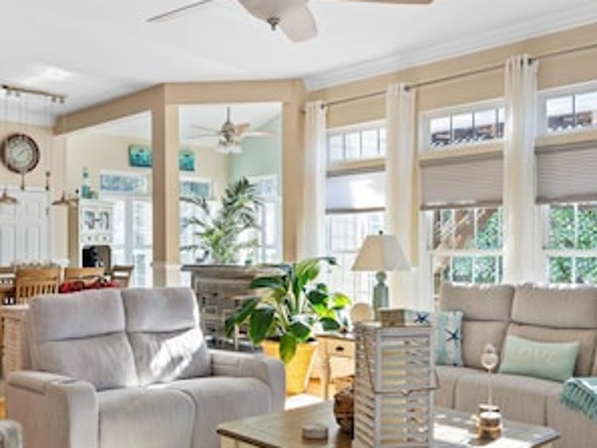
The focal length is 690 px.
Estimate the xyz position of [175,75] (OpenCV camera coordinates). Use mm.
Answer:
(-1178, -1409, 6614)

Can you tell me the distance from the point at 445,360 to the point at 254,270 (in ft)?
7.25

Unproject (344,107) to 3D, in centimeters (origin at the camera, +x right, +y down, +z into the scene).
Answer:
(42, -107, 654)

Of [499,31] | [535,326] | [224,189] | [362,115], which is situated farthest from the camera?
[224,189]

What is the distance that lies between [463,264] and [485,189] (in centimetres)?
65

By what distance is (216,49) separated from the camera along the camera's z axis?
227 inches

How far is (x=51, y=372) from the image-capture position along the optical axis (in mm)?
3546

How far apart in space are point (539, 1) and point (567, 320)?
2147mm

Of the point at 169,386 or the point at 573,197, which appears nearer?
the point at 169,386

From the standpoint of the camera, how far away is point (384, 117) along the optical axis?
20.4ft

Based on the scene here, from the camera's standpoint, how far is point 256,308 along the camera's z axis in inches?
227

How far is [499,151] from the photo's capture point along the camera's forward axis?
544 cm

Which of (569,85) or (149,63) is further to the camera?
(149,63)

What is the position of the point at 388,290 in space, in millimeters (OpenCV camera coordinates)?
(775, 584, 6049)

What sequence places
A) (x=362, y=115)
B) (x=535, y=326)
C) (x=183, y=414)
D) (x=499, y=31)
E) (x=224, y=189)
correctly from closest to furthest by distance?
(x=183, y=414)
(x=535, y=326)
(x=499, y=31)
(x=362, y=115)
(x=224, y=189)

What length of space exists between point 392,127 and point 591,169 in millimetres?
1659

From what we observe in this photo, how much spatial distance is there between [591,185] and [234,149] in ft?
13.7

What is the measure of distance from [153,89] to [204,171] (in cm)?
349

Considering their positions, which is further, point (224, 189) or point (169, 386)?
point (224, 189)

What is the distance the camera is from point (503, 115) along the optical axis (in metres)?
5.54

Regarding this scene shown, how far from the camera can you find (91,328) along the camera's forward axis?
12.5 feet

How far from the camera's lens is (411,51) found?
5.97 meters

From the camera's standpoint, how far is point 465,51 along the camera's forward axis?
568cm
